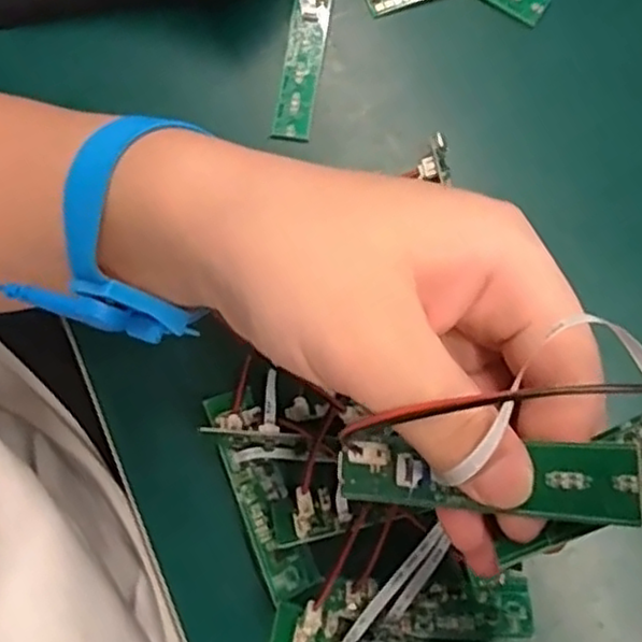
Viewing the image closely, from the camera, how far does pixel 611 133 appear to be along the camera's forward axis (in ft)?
1.06

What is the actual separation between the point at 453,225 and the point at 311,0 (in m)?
0.21

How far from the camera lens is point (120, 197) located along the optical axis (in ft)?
0.65

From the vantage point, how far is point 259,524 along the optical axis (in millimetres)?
295

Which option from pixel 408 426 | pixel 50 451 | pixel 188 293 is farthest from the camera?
pixel 50 451

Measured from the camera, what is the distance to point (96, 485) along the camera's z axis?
16.64 inches

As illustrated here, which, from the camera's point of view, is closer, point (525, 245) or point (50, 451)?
point (525, 245)

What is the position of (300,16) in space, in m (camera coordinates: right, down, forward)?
(-0.010, -0.142, 0.322)

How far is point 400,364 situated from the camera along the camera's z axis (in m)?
0.16

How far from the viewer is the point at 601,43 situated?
0.32 m

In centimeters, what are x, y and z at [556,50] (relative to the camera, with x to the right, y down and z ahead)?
(11.1, -12.8, 32.2)

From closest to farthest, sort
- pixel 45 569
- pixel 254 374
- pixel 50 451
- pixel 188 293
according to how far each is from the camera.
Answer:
pixel 188 293, pixel 45 569, pixel 254 374, pixel 50 451

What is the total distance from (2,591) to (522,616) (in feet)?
0.63

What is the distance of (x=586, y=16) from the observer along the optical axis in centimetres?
32.2

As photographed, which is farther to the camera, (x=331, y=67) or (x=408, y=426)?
(x=331, y=67)

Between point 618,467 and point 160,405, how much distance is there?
8.27 inches

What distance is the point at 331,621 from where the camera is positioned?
0.923 ft

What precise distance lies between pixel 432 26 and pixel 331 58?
51 mm

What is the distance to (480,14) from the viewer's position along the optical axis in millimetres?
323

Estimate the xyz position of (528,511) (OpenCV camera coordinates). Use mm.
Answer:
(49, 45, 172)

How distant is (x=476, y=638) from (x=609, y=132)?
0.23 m

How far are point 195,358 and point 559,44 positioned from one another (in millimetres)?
223

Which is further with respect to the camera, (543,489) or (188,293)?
(188,293)
